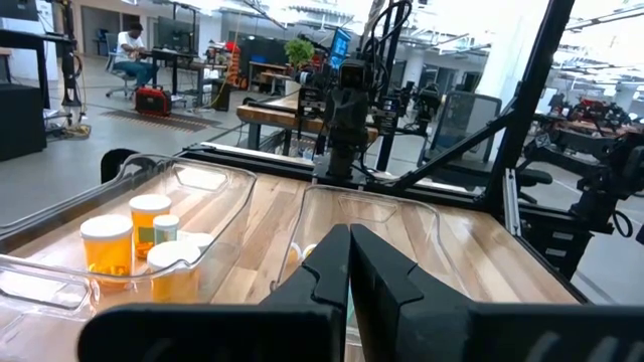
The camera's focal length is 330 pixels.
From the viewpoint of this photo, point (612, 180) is 70.6 cm away.
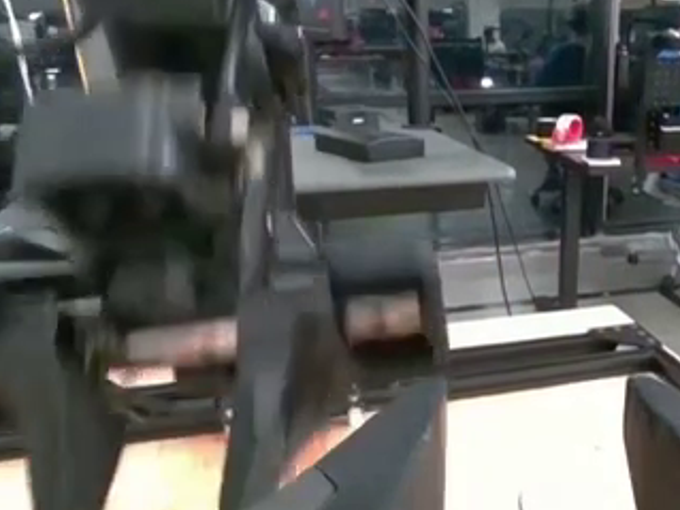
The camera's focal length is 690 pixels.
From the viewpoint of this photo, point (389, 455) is 7.7 cm away.
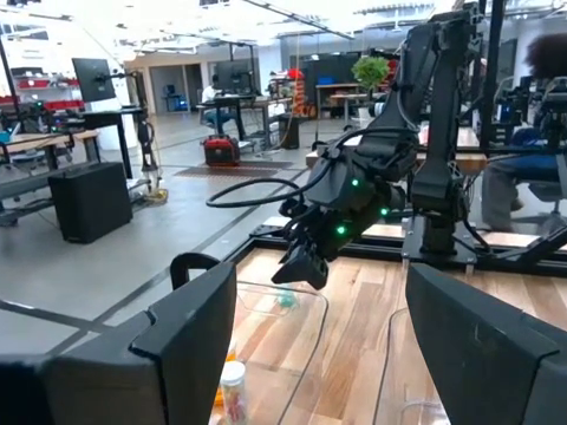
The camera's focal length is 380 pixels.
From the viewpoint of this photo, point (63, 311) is 214.8 cm away.
